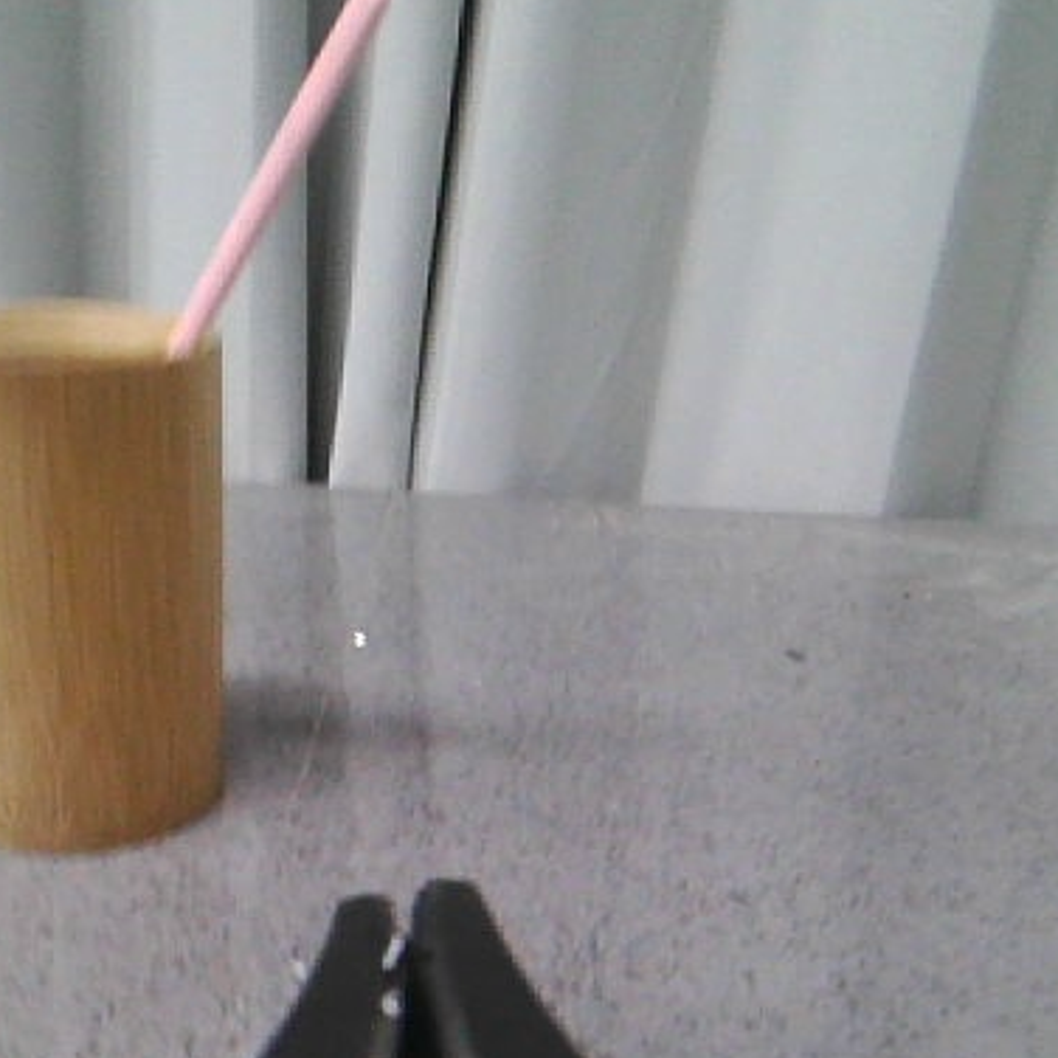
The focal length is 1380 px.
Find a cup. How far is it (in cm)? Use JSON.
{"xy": [54, 448], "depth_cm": 32.7}
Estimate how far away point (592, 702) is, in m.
0.474
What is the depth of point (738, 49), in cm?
64.9
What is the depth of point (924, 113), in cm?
62.7
